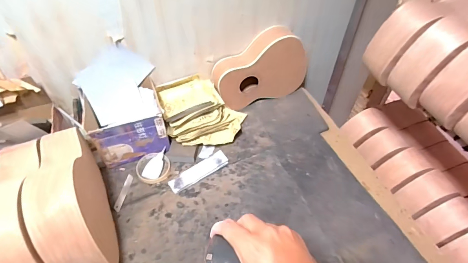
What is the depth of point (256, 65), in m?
0.834
